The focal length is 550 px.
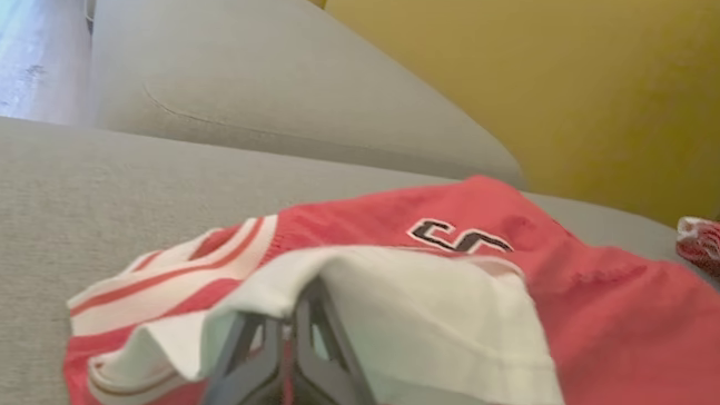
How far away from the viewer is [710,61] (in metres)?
0.72

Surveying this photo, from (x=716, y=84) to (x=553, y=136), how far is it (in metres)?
0.19

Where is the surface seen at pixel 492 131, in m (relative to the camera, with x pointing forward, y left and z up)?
(0.926, -0.209, 0.112)

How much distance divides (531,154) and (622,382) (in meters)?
0.62

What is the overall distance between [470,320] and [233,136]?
461mm

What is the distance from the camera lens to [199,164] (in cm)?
34.5

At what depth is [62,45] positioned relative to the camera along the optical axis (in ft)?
5.22

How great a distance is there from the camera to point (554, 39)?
85.2cm

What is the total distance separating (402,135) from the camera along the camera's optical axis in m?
0.68

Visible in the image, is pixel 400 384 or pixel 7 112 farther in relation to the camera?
pixel 7 112

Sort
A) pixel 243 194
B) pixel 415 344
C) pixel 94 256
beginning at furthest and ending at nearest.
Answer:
pixel 243 194, pixel 94 256, pixel 415 344

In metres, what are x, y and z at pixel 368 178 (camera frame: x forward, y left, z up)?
(0.429, -0.006, 0.018)

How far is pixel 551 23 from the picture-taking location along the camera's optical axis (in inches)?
33.94

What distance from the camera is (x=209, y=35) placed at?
72.7 cm

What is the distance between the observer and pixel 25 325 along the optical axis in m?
0.17

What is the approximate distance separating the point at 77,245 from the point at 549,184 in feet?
2.33

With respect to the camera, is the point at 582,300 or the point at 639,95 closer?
the point at 582,300

